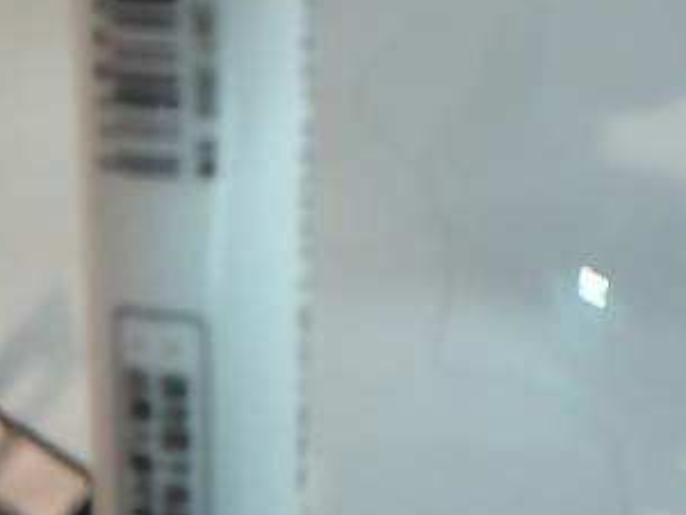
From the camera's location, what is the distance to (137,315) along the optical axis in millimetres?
70

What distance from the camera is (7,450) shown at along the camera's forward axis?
1.236m

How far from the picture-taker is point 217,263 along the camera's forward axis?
0.230 feet

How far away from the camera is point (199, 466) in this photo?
73mm

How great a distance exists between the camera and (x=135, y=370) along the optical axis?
0.235ft

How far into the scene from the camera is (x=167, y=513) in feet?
0.241

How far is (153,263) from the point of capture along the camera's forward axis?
6.9cm
